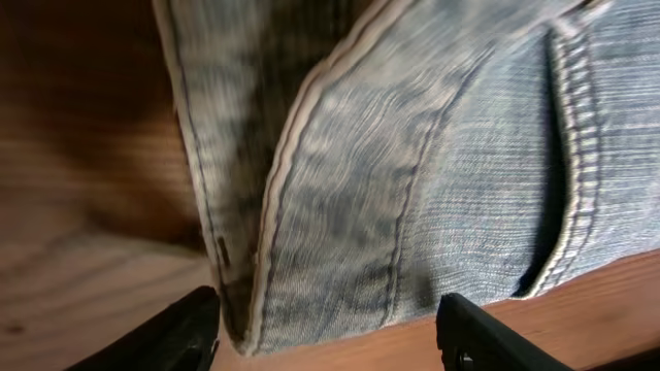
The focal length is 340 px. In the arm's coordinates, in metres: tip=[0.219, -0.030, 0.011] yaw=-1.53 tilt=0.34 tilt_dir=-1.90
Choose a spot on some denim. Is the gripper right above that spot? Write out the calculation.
Denim: pixel (502, 106)
Where the gripper would land: (324, 295)
Offset right in the image ≈ 0.061 m
Offset up in the image ≈ 0.047 m
Image right, in the arm's axes = (cos(yaw), sin(yaw)) = (cos(-1.53), sin(-1.53)) = (0.041, -0.999)
Image up, in the arm's axes = (-sin(yaw), cos(yaw)) = (0.999, 0.041)
Move = offset right * image right + offset up * image up = 0.061 * (0.041, -0.999) + 0.047 * (0.999, 0.041) = (0.049, -0.059) m
Target = tip + move = (0.219, -0.030) + (0.049, -0.059) = (0.268, -0.089) m
Distance to move = sqrt(0.049^2 + (-0.059)^2) = 0.077 m
Lined up (within 0.02 m)? 0.077 >= 0.02, so no
